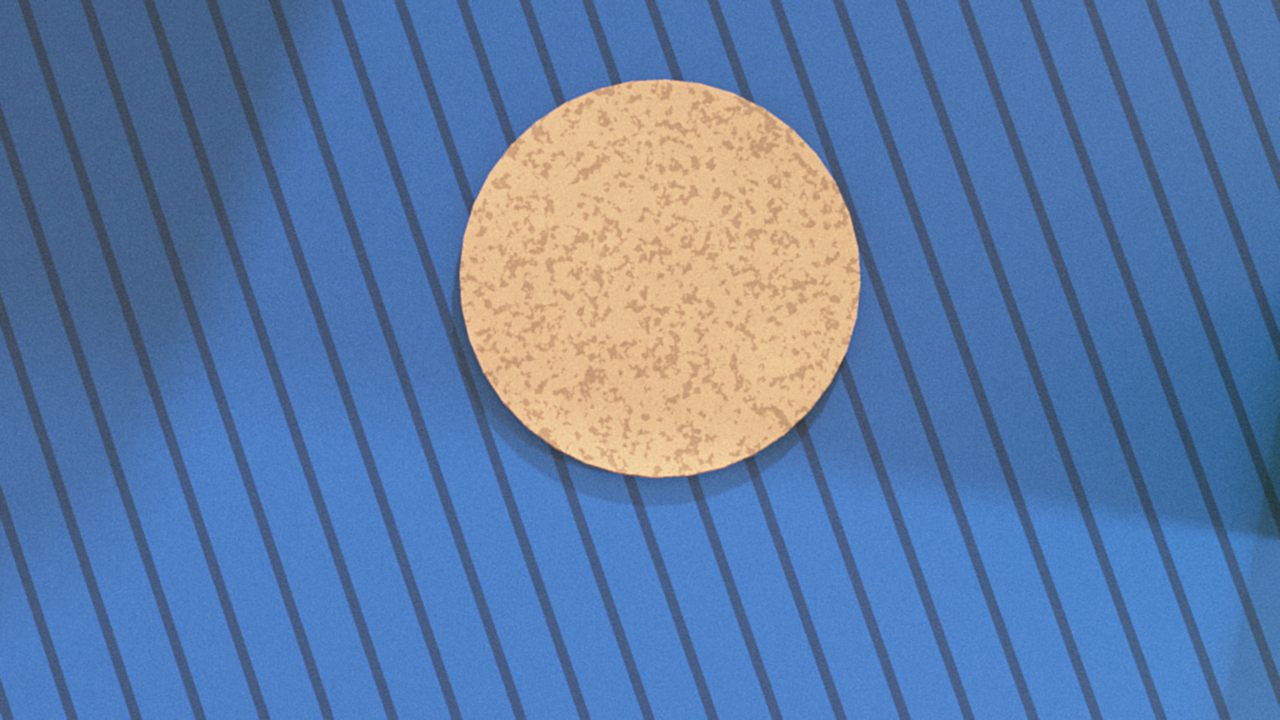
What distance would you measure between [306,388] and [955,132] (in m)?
0.153

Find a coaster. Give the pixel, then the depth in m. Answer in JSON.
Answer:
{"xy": [659, 278], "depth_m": 0.794}

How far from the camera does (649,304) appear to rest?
79.4 cm

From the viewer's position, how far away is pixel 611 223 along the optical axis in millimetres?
796

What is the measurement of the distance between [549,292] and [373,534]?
2.57 inches

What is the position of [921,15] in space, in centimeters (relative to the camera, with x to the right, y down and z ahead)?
(6.2, -7.6, 80.5)

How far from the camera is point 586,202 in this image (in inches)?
31.34

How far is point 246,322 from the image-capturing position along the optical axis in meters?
0.797

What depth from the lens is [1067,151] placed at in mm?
802

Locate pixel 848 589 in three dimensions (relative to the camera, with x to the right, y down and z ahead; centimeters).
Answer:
(4.5, 5.0, 79.1)

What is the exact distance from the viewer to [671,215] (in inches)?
31.33

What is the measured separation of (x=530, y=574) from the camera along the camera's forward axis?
791 mm

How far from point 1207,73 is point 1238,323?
0.056m

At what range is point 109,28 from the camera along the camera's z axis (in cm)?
80.4

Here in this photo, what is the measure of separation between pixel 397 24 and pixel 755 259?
9.5 centimetres
